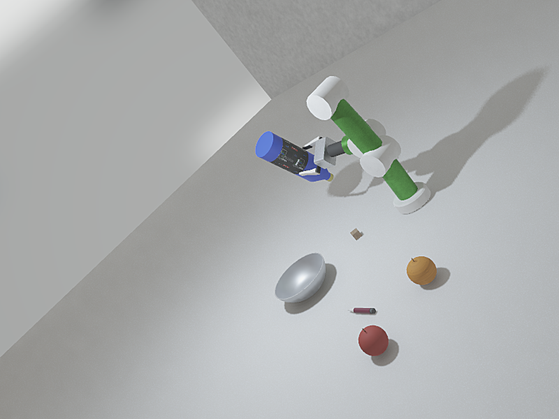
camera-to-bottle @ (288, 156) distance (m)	1.37
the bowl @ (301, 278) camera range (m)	1.30
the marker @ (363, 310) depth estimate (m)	0.99
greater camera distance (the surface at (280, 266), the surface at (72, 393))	surface at (72, 393)
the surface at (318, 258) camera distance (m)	1.27
